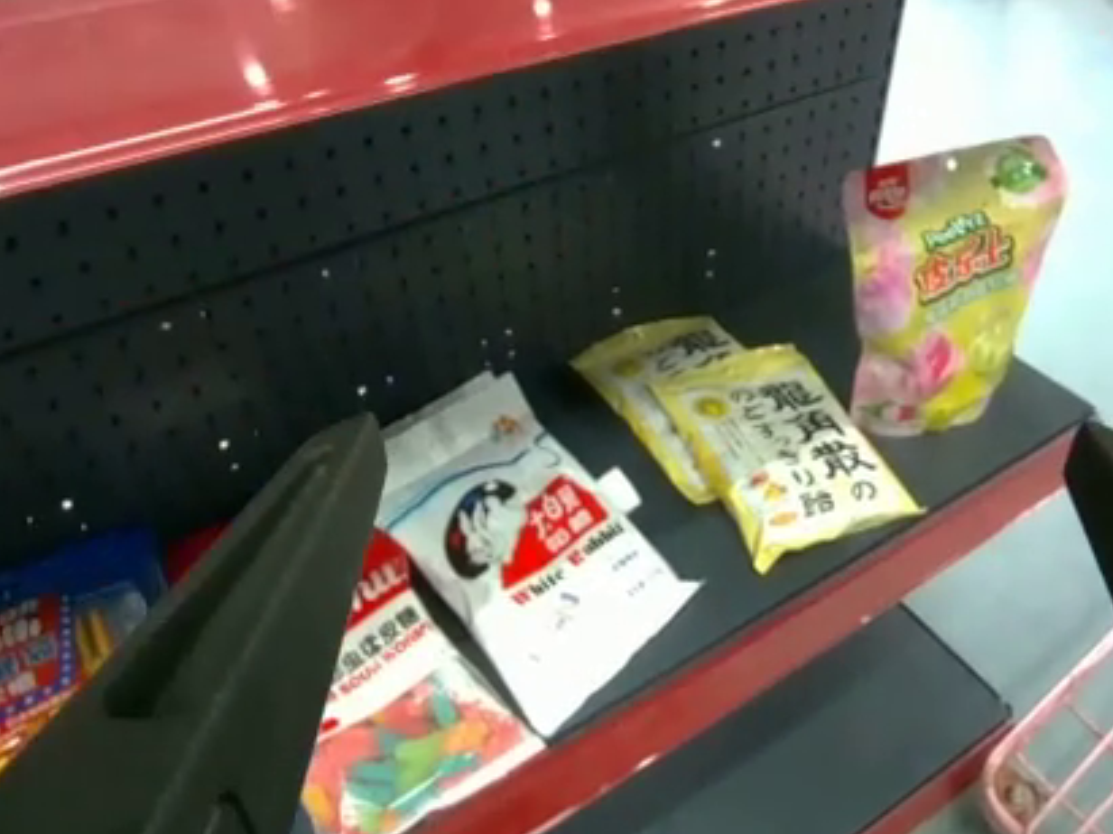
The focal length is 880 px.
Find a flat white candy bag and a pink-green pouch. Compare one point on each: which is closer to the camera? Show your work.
Flat white candy bag: pixel (532, 540), depth ~ 53.4 cm
Pink-green pouch: pixel (959, 258), depth ~ 58.9 cm
Comparison: 53.4 < 58.9
Closer to the camera: flat white candy bag
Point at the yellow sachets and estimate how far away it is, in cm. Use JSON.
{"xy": [789, 450], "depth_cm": 60.9}
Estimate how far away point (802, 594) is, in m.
0.562
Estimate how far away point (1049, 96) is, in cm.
234.5
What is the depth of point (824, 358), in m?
0.711
